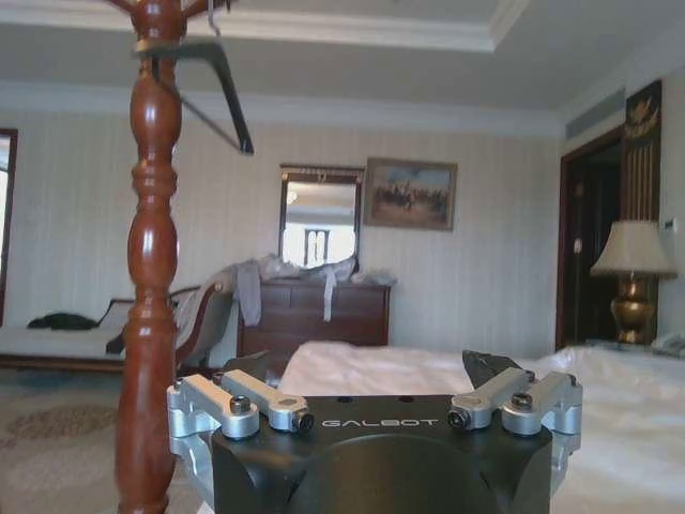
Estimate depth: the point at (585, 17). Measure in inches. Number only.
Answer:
97.9
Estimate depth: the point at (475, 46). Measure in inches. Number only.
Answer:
111.3
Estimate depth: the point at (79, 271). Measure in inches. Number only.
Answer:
145.0
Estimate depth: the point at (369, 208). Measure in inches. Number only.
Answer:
148.2
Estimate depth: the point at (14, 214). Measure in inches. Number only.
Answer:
145.6
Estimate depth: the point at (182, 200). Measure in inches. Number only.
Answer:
146.7
